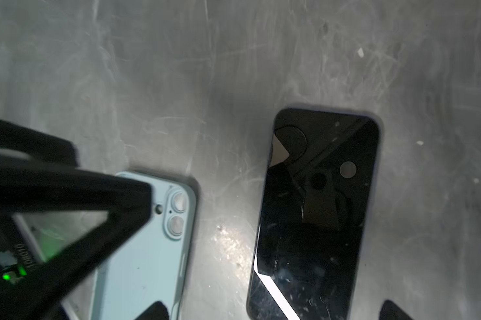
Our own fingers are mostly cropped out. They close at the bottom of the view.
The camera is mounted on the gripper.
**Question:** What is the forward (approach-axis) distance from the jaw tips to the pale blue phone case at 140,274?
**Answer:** 0.068 metres

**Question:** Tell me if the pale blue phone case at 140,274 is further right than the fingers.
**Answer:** no

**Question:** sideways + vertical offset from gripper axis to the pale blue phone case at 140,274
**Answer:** 0.103 metres left and 0.050 metres down

